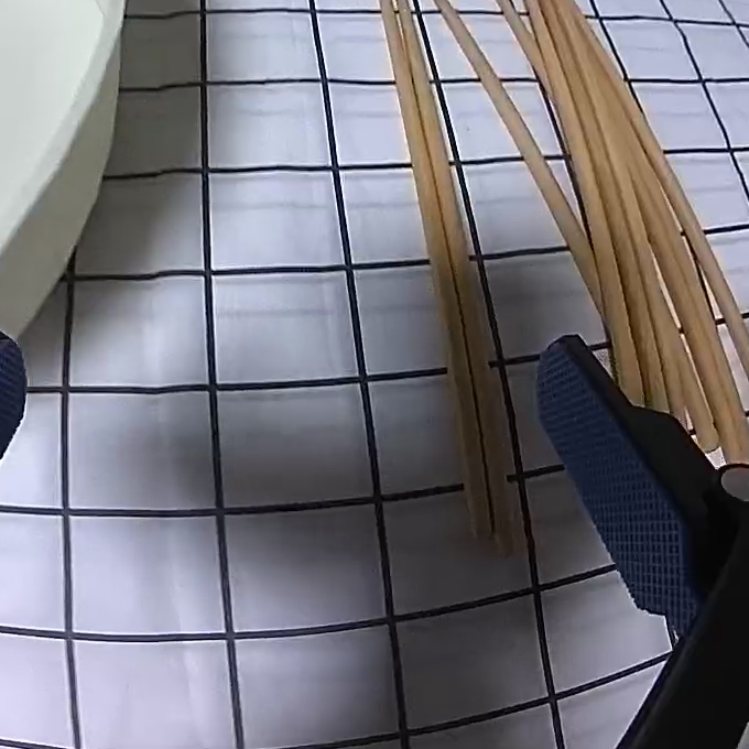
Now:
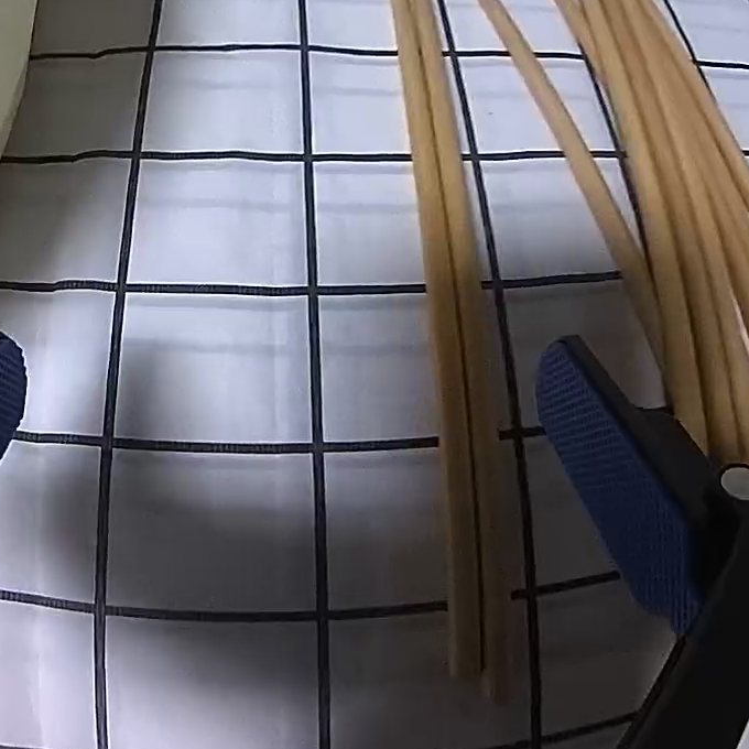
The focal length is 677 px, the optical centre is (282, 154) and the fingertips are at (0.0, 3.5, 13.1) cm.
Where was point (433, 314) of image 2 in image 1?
[436, 281]
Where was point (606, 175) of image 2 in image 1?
[556, 173]
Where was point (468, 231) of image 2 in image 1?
[457, 220]
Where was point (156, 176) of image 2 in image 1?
[221, 187]
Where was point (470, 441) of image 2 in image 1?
[470, 370]
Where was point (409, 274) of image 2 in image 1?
[416, 252]
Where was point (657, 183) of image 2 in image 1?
[594, 178]
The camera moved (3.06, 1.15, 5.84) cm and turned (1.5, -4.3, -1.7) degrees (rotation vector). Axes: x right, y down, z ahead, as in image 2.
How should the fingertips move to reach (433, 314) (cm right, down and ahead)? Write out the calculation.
Match in image 1: (436, 281)
Lens distortion: small
Without the rotation = (436, 281) rotated by (-1.5, 4.3, 1.7) degrees = (487, 308)
Disparity in x = 487 - 433 = 54 px
Pixels from centre = 487 - 282 = 205 px
Depth = (focal length · move right - pixels from centre · move ahead) / disparity = (677 · 3.06 - 205 · 5.84) / 54 = (2071.62 - 1197.2) / 54 = 874.42 / 54 = 16.2 cm
Right of the camera = (x - centre x) · depth / focal length = (433 - 282) · 16.2 / 677 = 3.6 cm
Down from the camera = (y - centre y) · depth / focal length = (314 - 154) · 16.2 / 677 = 3.8 cm
Offset = (right, down, depth) - fingertips = (3.6, 3.8, 16.2) - (0.0, 3.5, 13.1) = (3.6, 0.3, 3.1) cm
Between the fingers? no
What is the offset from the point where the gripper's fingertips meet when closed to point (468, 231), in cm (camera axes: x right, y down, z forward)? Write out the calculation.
Match in image 1: (457, 220)
Lens distortion: small
Without the rotation = (457, 220) rotated by (-1.5, 4.3, 1.7) degrees = (511, 246)
Disparity in x = 511 - 468 = 43 px
Pixels from centre = 511 - 282 = 229 px
Depth = (focal length · move right - pixels from centre · move ahead) / disparity = (677 · 3.06 - 229 · 5.84) / 43 = (2071.62 - 1337.36) / 43 = 734.26 / 43 = 17.1 cm
Right of the camera = (x - centre x) · depth / focal length = (468 - 282) · 17.1 / 677 = 4.7 cm
Down from the camera = (y - centre y) · depth / focal length = (231 - 154) · 17.1 / 677 = 1.9 cm
Offset = (right, down, depth) - fingertips = (4.7, 1.9, 17.1) - (0.0, 3.5, 13.1) = (4.7, -1.6, 4.0) cm
Between the fingers? no
